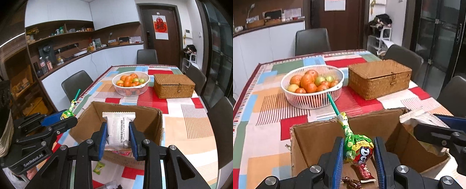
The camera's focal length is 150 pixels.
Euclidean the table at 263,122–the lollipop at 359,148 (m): 0.48
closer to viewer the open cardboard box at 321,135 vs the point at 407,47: open cardboard box at 321,135
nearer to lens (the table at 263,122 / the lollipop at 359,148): lollipop
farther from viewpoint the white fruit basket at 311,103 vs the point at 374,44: point at 374,44
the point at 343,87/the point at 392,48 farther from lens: point at 392,48
